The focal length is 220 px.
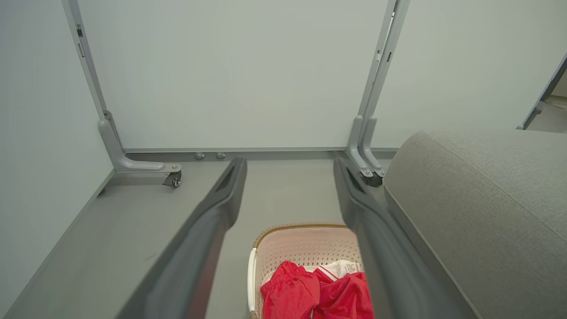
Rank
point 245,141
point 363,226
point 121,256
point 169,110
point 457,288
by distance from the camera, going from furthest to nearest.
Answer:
point 245,141, point 169,110, point 121,256, point 457,288, point 363,226

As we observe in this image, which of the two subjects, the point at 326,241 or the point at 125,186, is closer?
the point at 326,241

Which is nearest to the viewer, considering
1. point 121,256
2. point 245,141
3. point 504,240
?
point 504,240

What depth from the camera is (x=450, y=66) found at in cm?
88.0

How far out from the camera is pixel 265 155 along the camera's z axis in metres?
1.03

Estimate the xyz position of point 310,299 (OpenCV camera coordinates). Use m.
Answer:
(0.053, 0.284, 0.410)

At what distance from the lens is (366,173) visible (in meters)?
0.88

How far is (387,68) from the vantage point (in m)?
0.84

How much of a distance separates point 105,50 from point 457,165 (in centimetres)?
103.7

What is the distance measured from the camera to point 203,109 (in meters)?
0.80

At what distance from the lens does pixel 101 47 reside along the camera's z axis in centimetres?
64.1

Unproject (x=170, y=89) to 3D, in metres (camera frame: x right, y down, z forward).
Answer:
(-0.394, -0.218, 0.746)

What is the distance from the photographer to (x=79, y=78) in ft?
1.80

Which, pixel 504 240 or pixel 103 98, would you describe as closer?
pixel 504 240

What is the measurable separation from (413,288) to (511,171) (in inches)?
23.15

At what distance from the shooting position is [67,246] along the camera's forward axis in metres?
0.56

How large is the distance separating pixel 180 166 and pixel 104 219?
27.4 cm

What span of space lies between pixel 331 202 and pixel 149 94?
29.82 inches

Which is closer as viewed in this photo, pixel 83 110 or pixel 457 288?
pixel 457 288

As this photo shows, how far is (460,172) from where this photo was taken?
485 millimetres

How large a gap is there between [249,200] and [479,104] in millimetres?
1166

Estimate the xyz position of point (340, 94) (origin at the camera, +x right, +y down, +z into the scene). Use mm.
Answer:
(231, -235, 871)

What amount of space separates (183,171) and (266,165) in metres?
0.35
